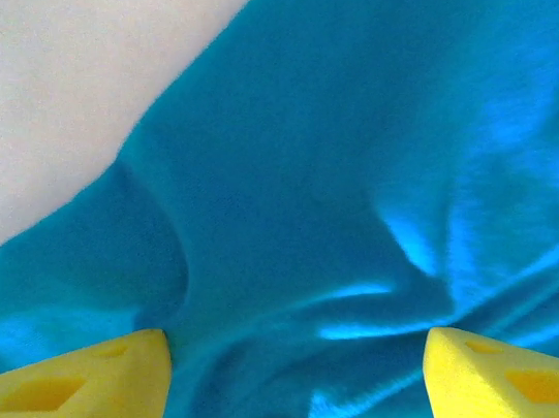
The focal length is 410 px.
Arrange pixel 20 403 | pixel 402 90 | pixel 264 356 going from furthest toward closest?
pixel 264 356 → pixel 402 90 → pixel 20 403

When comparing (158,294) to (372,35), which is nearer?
(372,35)

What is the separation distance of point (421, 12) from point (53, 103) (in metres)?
0.083

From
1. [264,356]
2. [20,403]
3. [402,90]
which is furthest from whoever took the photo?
[264,356]

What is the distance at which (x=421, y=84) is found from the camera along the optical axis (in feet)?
0.288

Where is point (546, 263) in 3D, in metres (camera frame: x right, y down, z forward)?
(0.069, 0.014, 0.103)

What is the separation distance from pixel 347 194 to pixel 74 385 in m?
0.068

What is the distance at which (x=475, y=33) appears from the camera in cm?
8.4

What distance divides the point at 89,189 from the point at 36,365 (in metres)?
0.040

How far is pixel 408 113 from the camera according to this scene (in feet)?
0.297

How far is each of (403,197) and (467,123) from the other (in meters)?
0.022

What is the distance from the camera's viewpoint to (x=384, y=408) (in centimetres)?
12.1

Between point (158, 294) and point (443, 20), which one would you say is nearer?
point (443, 20)

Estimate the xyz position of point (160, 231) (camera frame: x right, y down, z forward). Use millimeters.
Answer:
(-29, 6, 101)

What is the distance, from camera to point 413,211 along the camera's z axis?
0.099 m

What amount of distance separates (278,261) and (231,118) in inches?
1.45

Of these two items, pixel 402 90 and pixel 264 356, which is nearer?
pixel 402 90

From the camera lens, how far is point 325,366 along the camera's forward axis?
116 millimetres

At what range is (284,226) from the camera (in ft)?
0.330

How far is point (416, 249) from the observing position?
103mm

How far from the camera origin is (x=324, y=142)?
0.306ft

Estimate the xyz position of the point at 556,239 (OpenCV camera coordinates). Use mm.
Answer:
(70, 8, 100)

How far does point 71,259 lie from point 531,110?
114 millimetres
